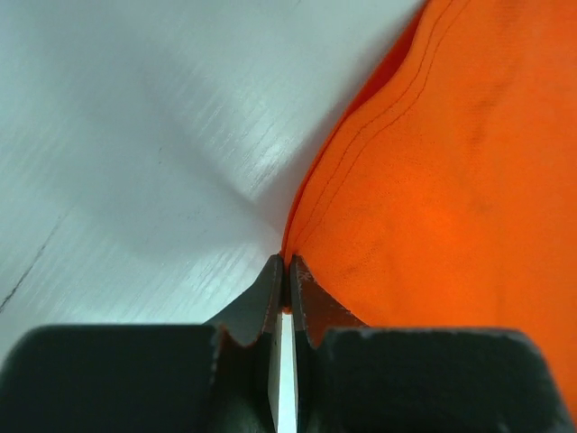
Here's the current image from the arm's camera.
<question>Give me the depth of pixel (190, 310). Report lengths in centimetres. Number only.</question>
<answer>16.3</answer>
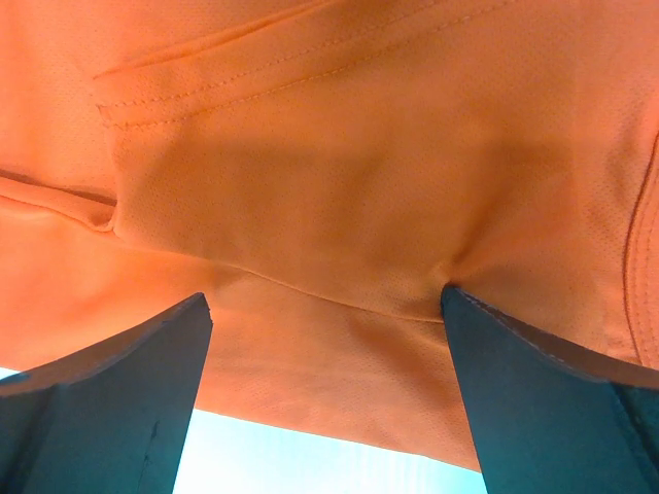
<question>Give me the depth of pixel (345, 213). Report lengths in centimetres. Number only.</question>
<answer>14.4</answer>
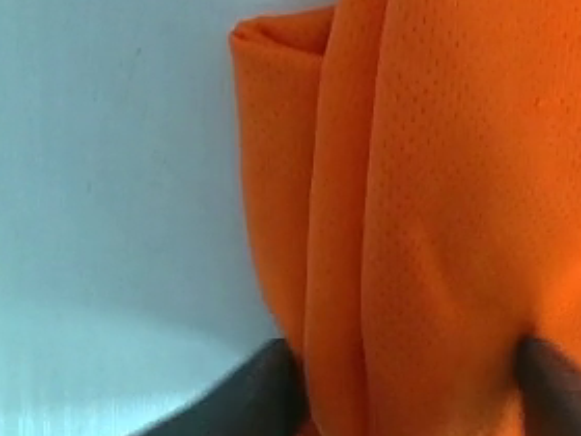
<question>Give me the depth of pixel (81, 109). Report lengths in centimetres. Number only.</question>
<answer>13.2</answer>
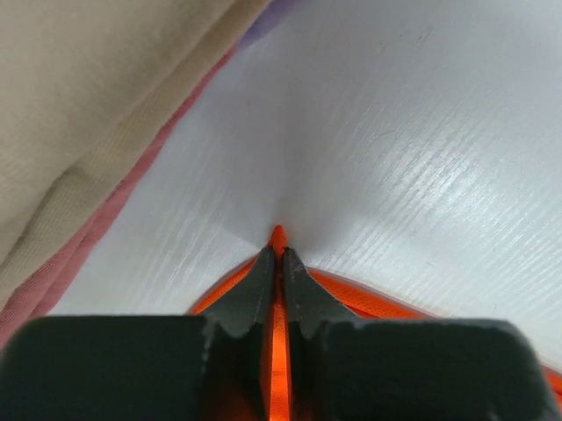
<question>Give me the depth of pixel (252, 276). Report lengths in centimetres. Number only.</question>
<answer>10.7</answer>
